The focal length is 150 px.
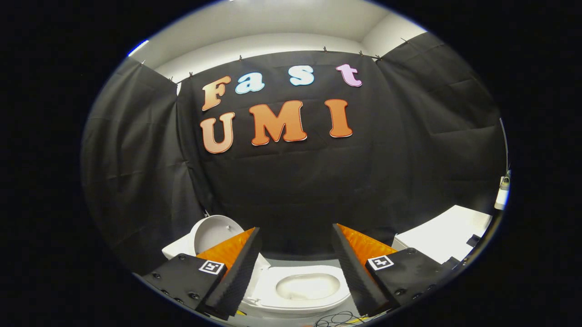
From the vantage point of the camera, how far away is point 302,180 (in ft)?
3.404

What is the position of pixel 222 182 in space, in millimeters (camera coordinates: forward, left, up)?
(1092, 592, -123)

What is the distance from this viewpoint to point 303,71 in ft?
3.299

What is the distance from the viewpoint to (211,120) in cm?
102.9

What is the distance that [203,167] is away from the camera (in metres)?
1.100

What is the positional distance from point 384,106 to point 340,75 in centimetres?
48.6

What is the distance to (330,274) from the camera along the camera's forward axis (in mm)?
495

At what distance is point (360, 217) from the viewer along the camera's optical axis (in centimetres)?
102.6

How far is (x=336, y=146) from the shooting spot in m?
1.012

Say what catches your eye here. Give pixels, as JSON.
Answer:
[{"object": "toilet lid", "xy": [214, 232]}]

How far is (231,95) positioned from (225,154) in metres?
0.582

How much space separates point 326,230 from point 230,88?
1584 mm

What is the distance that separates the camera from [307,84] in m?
1.005

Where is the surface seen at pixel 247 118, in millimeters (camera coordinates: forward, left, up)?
(1015, 360, 436)

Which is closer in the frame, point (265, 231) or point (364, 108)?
point (364, 108)

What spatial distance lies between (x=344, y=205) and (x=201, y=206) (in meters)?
1.140
